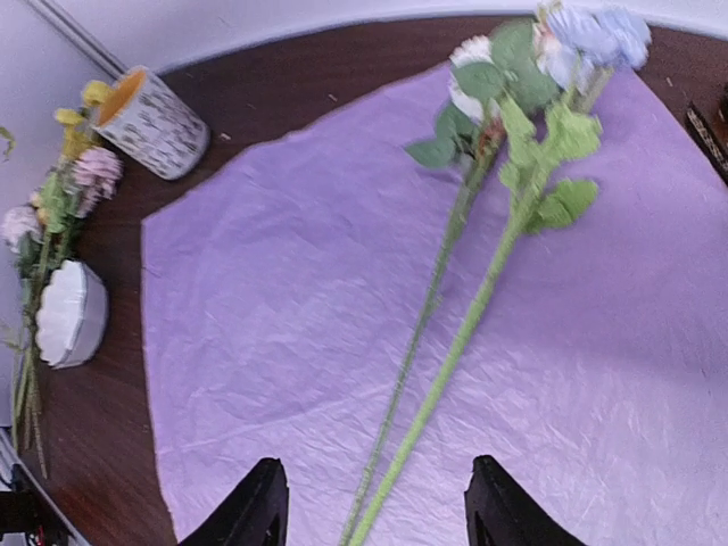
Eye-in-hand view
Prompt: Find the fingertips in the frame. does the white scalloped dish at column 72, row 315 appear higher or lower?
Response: Higher.

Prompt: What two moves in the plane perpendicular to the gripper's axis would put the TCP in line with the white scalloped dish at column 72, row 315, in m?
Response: Left by 0.358 m / down by 0.109 m.

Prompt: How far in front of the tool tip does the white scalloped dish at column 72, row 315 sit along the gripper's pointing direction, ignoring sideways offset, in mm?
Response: Approximately 249 mm.

